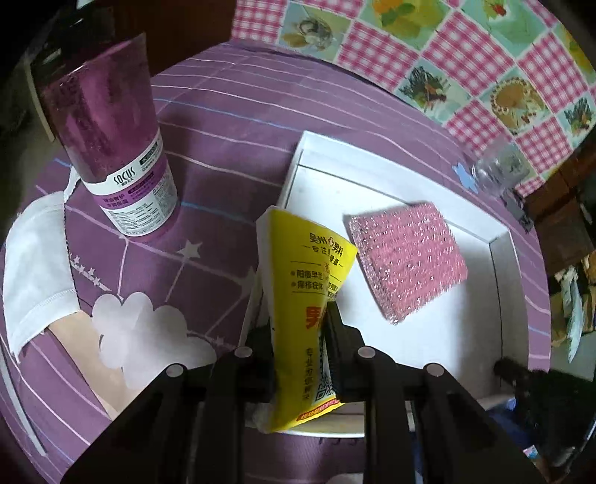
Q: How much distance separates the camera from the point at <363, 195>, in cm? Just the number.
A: 19.6
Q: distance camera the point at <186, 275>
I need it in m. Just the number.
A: 0.135
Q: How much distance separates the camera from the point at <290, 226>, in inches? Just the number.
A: 3.7
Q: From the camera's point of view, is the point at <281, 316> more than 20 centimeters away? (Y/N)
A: N.
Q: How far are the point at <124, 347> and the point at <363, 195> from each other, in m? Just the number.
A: 0.223
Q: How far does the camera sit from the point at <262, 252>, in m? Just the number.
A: 0.091
